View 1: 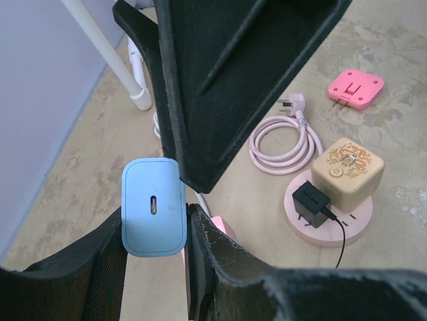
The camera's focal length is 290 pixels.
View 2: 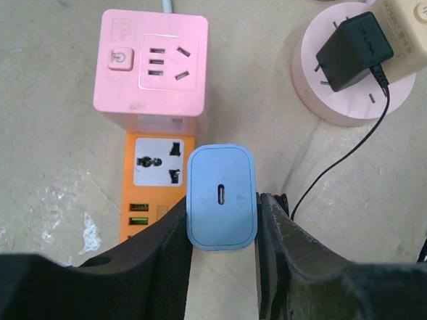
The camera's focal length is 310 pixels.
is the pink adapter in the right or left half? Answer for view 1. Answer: right
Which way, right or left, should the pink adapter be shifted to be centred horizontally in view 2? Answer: right
